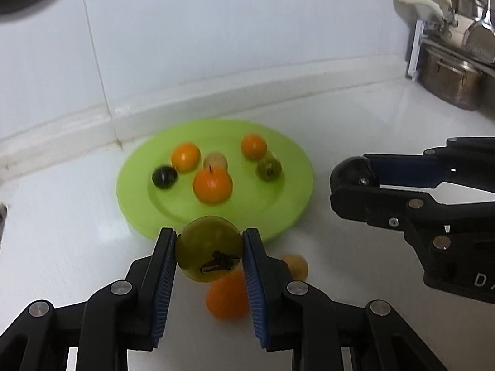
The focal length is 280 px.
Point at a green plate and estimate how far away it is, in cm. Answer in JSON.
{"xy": [271, 208], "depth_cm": 26.8}
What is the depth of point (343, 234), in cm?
24.6
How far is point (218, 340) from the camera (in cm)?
18.0
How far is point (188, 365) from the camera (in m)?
0.165
